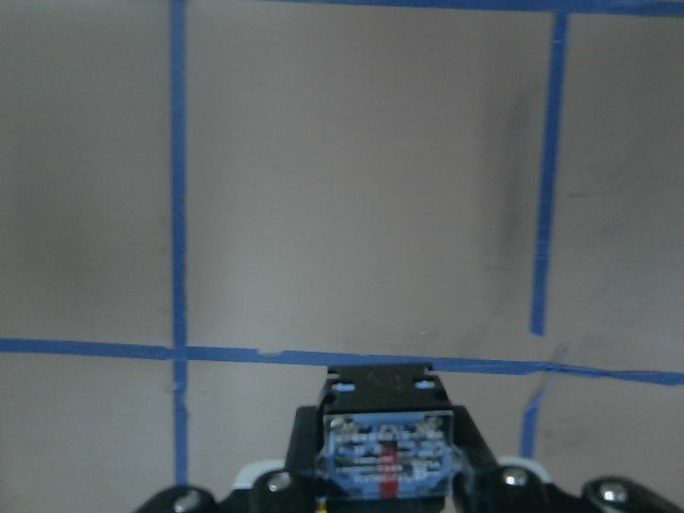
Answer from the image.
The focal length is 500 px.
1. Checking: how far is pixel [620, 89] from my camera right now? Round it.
31 centimetres
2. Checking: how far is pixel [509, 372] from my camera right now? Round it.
34 centimetres
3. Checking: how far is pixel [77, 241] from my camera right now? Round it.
33 centimetres
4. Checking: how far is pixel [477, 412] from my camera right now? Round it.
34 centimetres
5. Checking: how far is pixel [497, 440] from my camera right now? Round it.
34 centimetres
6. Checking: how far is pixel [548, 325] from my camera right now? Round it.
33 centimetres
